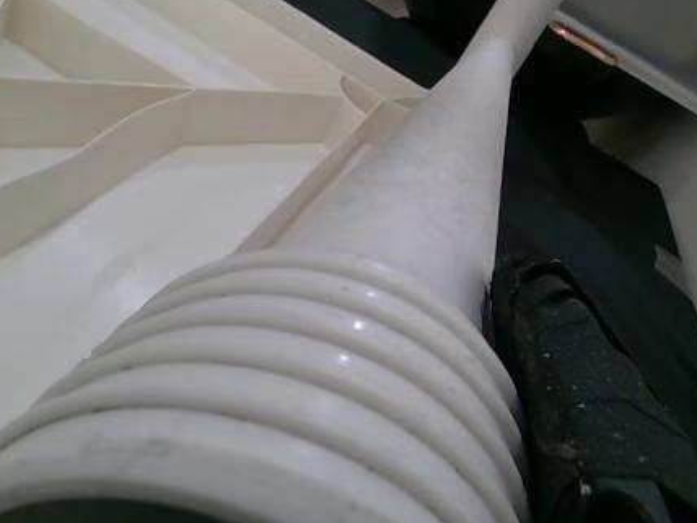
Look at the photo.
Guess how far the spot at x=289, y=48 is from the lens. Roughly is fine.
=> approx. 35 cm
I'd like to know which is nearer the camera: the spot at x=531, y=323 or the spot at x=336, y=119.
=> the spot at x=531, y=323
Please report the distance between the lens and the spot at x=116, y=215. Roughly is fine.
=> approx. 23 cm
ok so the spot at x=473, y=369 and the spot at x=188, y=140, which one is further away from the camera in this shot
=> the spot at x=188, y=140
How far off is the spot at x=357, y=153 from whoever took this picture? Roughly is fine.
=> approx. 32 cm
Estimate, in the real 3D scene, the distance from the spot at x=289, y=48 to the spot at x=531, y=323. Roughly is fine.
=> approx. 31 cm
